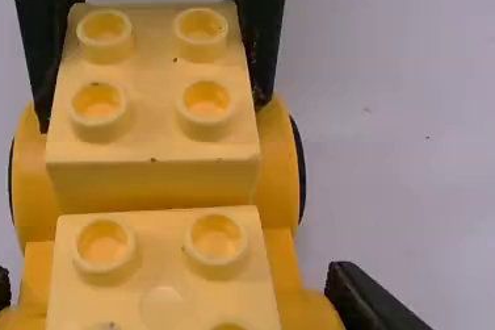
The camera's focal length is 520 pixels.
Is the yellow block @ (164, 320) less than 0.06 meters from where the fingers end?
yes
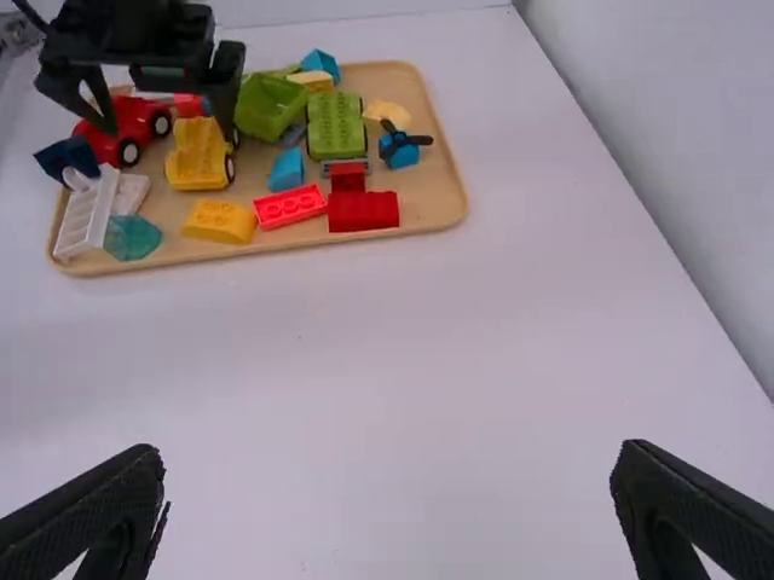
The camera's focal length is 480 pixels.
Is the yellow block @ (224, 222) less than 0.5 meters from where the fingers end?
yes
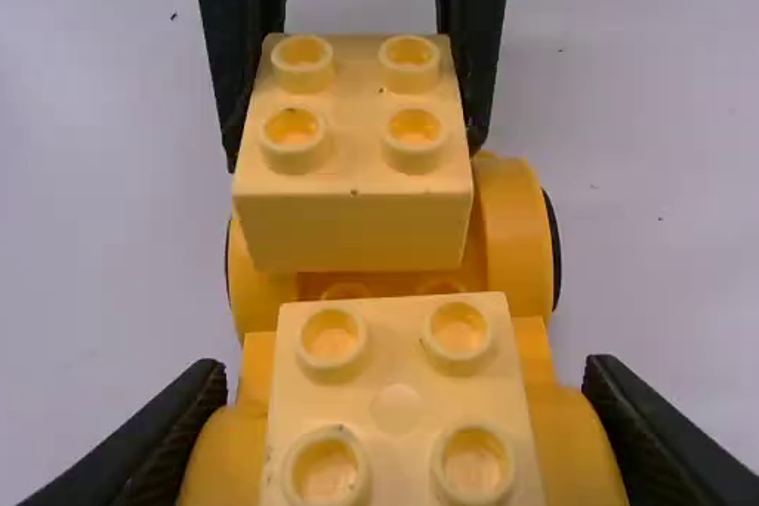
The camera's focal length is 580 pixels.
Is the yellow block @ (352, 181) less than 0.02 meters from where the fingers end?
no
